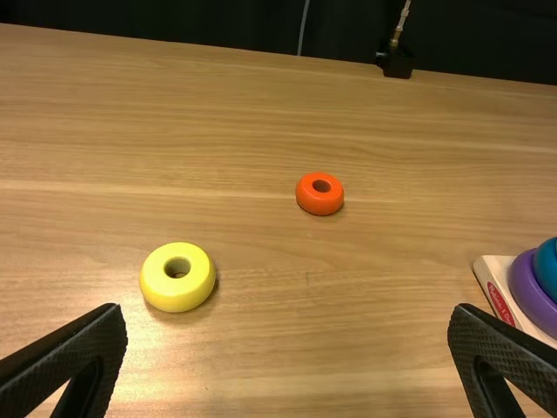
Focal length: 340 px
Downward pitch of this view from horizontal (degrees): 44 degrees
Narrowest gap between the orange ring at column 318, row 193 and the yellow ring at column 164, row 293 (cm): 10.1 centimeters
